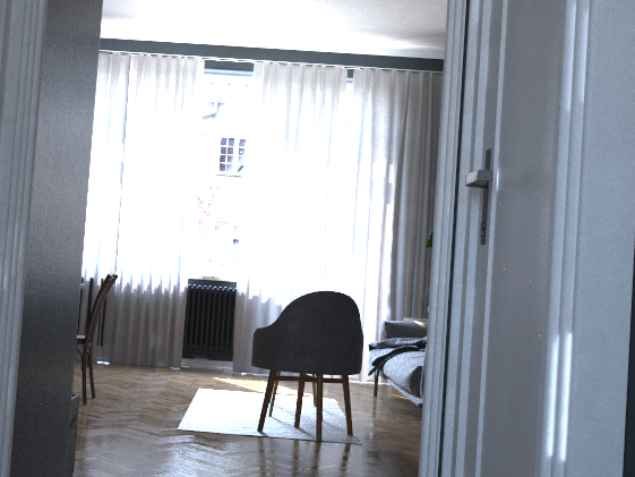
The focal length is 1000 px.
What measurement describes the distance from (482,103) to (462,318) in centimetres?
49

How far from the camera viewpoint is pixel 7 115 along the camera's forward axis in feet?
7.57

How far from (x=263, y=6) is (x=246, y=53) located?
123cm

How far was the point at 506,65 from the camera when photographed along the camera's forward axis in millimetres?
2177

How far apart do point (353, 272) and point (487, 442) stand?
6.78 metres

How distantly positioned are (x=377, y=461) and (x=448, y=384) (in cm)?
273

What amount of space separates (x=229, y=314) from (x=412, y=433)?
3.19 metres

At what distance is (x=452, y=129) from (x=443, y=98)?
3.3 inches

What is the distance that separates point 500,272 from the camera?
210 cm

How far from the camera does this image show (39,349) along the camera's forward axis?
2.87 metres

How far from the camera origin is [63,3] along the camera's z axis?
287 centimetres

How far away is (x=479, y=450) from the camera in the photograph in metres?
2.17

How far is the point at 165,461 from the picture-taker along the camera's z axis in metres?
4.49

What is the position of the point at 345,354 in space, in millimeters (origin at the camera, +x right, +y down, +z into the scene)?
(151, 631, 5540)

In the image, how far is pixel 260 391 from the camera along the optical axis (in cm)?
757

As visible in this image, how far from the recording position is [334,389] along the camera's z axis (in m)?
8.15

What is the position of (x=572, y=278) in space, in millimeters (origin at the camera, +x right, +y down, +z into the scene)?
(351, 55, 1433)

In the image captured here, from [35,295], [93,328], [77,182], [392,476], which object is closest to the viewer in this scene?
[35,295]

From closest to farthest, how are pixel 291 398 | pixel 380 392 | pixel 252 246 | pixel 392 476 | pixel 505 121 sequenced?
pixel 505 121 < pixel 392 476 < pixel 291 398 < pixel 380 392 < pixel 252 246

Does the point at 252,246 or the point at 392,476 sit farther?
the point at 252,246

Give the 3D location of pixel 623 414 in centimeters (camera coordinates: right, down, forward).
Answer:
(41, 24, 141)

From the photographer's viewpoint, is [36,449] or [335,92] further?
[335,92]

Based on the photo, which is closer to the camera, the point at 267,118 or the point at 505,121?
the point at 505,121
